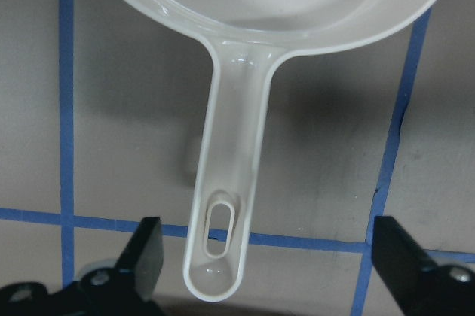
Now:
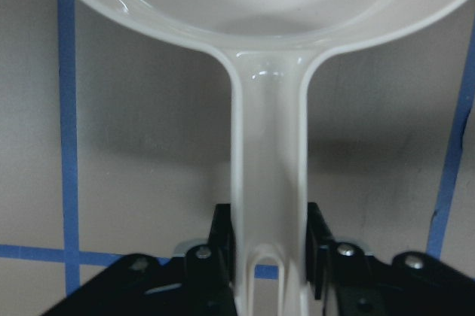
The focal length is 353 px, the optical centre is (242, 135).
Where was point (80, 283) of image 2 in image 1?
[74, 243]
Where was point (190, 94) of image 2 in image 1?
[172, 84]
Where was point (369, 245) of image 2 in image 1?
[320, 216]
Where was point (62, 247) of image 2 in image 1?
[59, 212]
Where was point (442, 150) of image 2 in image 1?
[383, 137]
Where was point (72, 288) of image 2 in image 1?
[67, 248]
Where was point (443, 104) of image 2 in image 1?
[385, 99]
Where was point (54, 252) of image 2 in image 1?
[52, 216]
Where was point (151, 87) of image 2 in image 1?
[138, 77]
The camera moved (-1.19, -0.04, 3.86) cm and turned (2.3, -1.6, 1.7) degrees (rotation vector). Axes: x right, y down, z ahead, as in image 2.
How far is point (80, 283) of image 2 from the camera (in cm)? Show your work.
Same point in image 1: (74, 243)
Lens distortion: small
Without the rotation = (74, 243) rotated by (-2.3, 1.6, -1.7) degrees = (87, 262)
Disparity in y = 262 - 283 = -21 px
Pixels from centre = 262 - 135 = 127 px
Depth = (focal length × move down - pixels from centre × move ahead) / disparity = (353 × (-0.04) - 127 × 3.86) / (-21) = (-14.12 - 490.22) / (-21) = -504.34 / (-21) = 24.0 cm
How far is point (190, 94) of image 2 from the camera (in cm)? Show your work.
Same point in image 1: (172, 84)
Lens distortion: small
Without the rotation = (172, 84) rotated by (-2.3, 1.6, -1.7) degrees = (181, 101)
Disparity in x = 181 - 190 = -9 px, too small to triangulate
Estimated depth ≈ 20.8 cm
